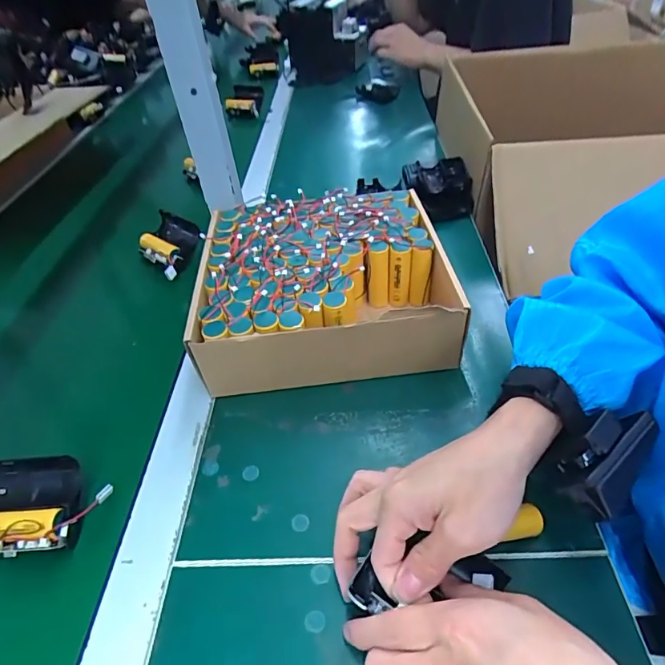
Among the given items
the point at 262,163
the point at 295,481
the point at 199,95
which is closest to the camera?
the point at 295,481

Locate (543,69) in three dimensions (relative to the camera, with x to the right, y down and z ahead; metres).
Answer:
(0.385, -0.478, 0.838)

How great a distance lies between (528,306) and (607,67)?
0.80 meters

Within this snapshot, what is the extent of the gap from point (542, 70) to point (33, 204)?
1.29 meters

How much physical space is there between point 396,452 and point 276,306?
6.31 inches

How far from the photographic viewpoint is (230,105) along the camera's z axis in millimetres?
1077

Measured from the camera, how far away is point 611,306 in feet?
1.02

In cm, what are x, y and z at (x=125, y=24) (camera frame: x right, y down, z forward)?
(-70.8, -105.2, 160.4)

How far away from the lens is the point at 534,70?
33.07 inches

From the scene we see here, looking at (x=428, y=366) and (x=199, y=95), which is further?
(x=199, y=95)

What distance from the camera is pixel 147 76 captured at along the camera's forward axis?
1547mm

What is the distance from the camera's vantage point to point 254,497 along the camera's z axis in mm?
353

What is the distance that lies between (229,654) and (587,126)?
1029mm

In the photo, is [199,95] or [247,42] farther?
[247,42]

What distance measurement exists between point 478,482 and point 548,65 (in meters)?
0.88

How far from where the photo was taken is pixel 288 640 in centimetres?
28.0

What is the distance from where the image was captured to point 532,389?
0.27 metres

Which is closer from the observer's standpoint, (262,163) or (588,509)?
(588,509)

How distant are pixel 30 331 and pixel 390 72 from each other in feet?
3.38

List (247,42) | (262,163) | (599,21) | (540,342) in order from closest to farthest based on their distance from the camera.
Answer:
(540,342) → (262,163) → (599,21) → (247,42)

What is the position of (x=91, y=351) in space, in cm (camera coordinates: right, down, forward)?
(-46.3, 3.7, 88.6)

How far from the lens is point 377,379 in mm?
430

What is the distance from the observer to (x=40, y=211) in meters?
1.33
